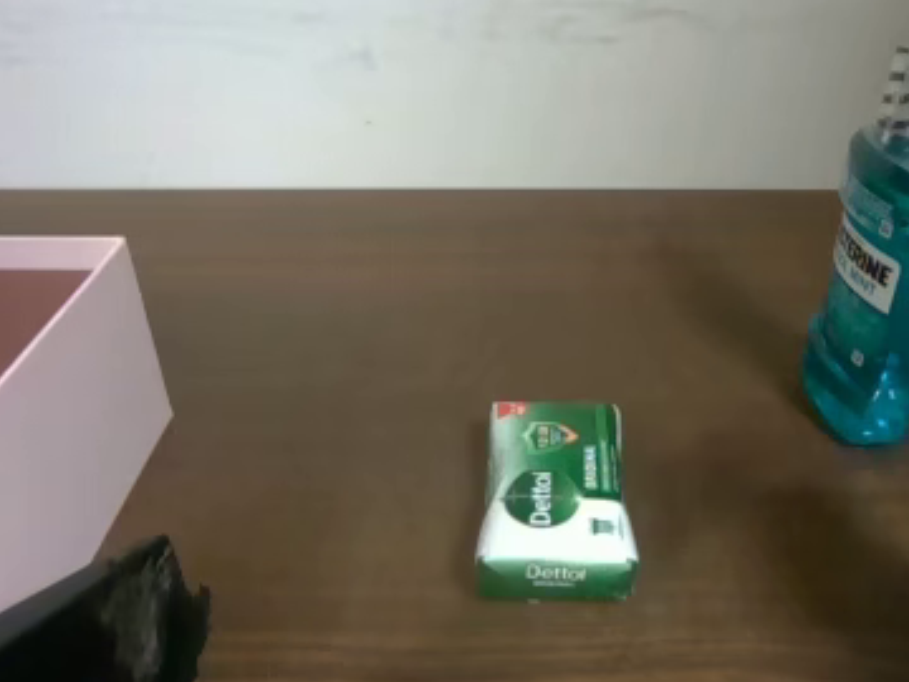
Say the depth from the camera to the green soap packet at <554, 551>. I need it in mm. It's about 285 mm away.
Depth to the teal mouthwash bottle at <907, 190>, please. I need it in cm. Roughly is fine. Its depth is about 33 cm.
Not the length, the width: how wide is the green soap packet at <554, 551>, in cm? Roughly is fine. About 5 cm.
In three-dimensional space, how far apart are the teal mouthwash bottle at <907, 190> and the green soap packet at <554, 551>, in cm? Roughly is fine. Roughly 20 cm.
